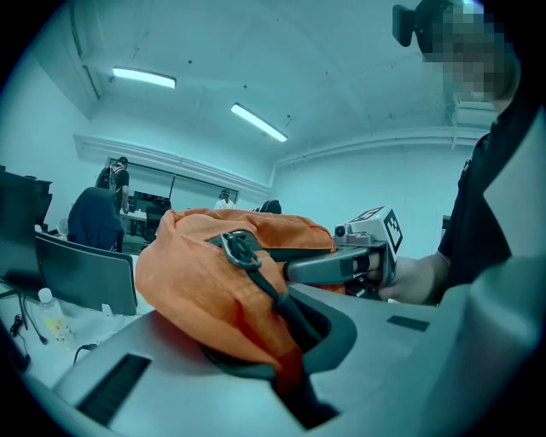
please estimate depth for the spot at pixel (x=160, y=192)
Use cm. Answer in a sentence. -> The camera is separated from the spot at pixel (x=160, y=192) by 250.4 centimetres.
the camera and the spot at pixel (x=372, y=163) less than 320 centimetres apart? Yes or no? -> yes
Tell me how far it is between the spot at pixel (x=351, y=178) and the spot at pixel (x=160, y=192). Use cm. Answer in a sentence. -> distance from the spot at pixel (x=351, y=178) to the spot at pixel (x=160, y=192) is roughly 416.4 centimetres
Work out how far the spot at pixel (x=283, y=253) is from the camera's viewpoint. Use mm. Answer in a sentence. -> The distance from the camera to the spot at pixel (x=283, y=253) is 122 millimetres.
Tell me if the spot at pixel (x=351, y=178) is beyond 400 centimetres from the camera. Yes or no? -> no
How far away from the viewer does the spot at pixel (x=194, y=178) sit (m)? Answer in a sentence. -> The spot at pixel (x=194, y=178) has a depth from the camera of 2.883 metres.
